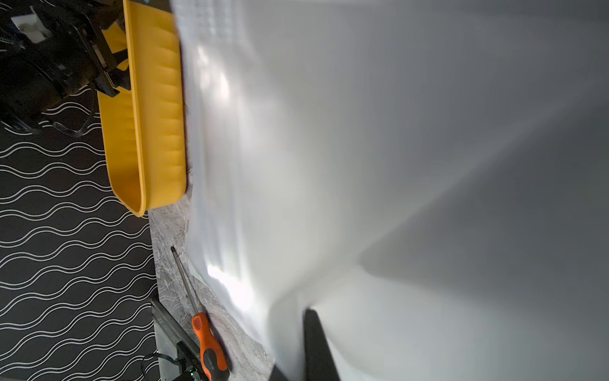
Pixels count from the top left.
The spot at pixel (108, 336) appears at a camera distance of 0.60 meters.
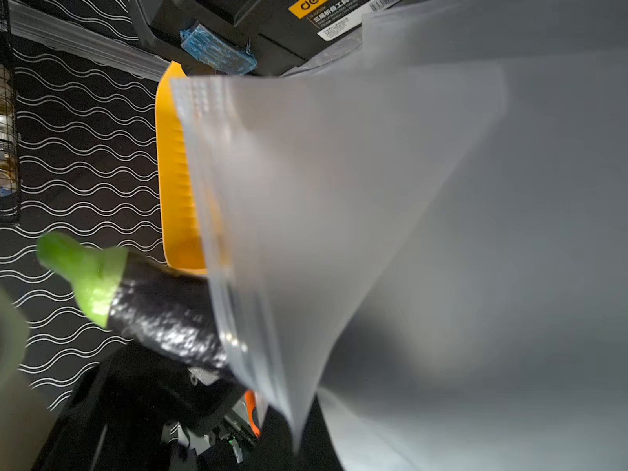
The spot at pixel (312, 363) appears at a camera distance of 0.10 meters.
